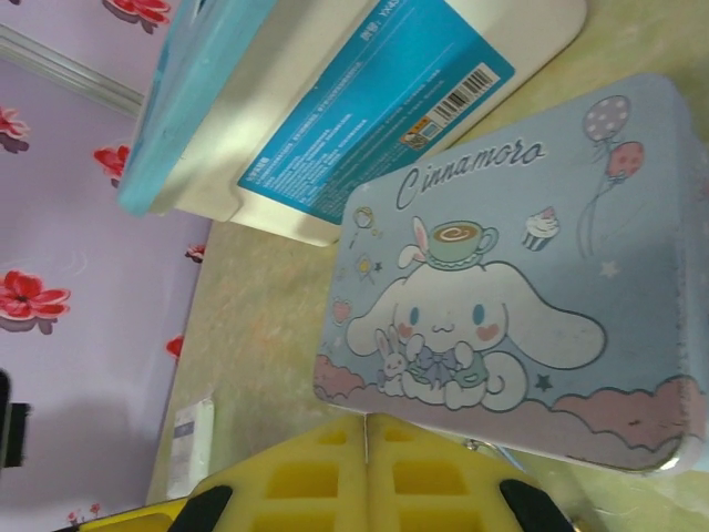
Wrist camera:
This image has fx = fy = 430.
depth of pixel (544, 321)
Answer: 14.7 cm
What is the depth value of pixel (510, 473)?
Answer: 6.6 cm
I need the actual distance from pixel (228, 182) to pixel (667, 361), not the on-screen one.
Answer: 28.1 cm
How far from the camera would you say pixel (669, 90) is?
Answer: 13.6 cm
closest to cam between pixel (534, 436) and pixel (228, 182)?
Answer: pixel (534, 436)
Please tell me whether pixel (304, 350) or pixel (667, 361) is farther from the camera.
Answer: pixel (304, 350)
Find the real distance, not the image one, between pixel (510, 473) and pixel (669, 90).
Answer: 13.6 cm
